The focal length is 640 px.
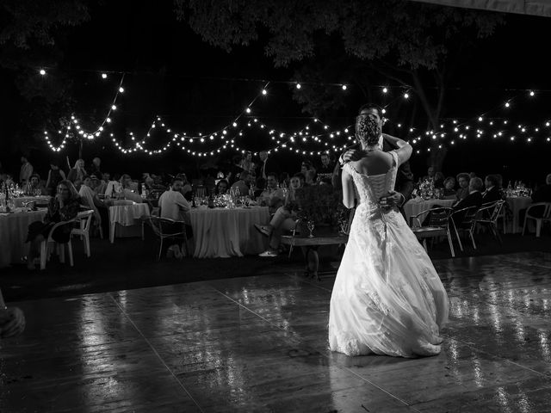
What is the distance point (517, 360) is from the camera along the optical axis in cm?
430

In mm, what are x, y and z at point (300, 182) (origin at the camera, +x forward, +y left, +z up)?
(10477, -401, 387)

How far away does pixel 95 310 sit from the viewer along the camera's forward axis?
6242 mm

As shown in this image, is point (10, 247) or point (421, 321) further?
point (10, 247)

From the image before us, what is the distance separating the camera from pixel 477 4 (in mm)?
3674

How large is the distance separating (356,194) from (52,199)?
578 centimetres

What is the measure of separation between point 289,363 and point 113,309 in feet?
8.28

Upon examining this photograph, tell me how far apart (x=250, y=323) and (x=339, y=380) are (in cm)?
172

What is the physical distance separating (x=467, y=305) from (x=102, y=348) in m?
3.39

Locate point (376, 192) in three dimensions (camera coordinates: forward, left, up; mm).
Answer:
(4641, -732, 103)

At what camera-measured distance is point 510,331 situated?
5.08 m

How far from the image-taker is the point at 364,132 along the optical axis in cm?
459

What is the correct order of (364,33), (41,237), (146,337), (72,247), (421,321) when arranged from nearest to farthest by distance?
(421,321)
(146,337)
(41,237)
(72,247)
(364,33)

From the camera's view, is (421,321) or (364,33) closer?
(421,321)

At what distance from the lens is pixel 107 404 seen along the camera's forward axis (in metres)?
3.70

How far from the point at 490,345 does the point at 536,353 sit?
331 millimetres

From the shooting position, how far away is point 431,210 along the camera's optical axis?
9664mm

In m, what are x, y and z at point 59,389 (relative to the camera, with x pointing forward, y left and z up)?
(3.98, 1.34, -1.14)

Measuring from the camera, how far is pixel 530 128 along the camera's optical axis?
20969mm

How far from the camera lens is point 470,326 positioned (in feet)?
17.3

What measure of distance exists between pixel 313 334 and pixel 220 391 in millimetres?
1425

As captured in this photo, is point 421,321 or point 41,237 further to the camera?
point 41,237

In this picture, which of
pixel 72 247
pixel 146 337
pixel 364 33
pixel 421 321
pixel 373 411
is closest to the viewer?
pixel 373 411
